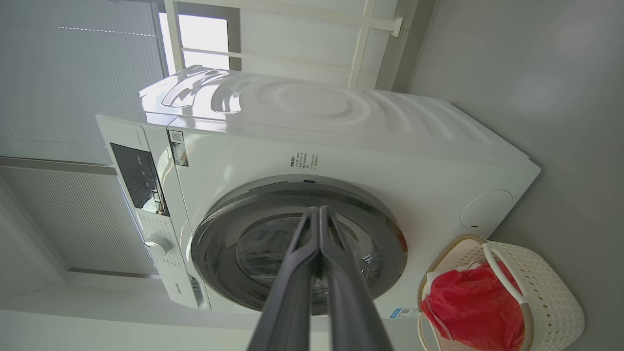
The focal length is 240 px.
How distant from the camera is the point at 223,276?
0.564m

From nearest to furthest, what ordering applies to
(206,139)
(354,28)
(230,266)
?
(206,139) → (230,266) → (354,28)

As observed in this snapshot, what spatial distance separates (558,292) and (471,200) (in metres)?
0.201

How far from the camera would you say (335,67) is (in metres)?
1.235

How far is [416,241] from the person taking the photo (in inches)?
20.58

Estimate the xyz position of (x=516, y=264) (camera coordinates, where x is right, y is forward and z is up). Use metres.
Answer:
(0.365, 0.415, -0.121)

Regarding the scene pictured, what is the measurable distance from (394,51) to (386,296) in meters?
1.079

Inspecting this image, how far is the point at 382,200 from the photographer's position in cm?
46.4

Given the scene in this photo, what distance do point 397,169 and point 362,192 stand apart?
7.5cm

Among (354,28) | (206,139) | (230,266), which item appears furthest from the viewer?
(354,28)

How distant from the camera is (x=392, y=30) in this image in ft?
3.592

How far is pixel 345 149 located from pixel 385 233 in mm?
191

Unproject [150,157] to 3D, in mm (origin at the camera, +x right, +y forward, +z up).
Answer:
(-297, 434, 73)

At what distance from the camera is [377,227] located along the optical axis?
0.471m

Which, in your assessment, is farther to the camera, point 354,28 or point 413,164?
point 354,28

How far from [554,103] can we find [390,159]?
0.370 m

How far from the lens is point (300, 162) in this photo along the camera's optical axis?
42.3 centimetres

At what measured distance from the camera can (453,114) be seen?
2.202 feet

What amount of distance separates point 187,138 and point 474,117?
29.77 inches

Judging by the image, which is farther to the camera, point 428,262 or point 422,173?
point 428,262

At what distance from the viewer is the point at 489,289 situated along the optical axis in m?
0.469

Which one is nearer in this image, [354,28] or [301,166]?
[301,166]

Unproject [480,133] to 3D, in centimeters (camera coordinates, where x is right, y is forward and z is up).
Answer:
(40.8, 56.8, 15.4)
